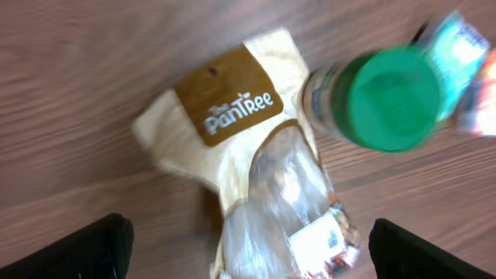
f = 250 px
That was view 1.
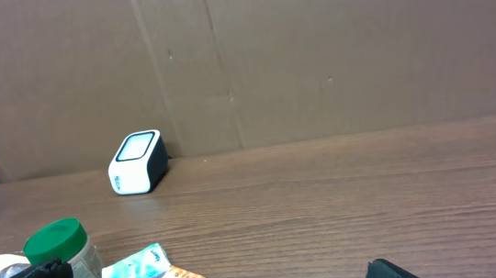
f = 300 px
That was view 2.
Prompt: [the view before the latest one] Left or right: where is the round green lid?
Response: Right

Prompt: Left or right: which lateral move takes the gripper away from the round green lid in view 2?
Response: Right

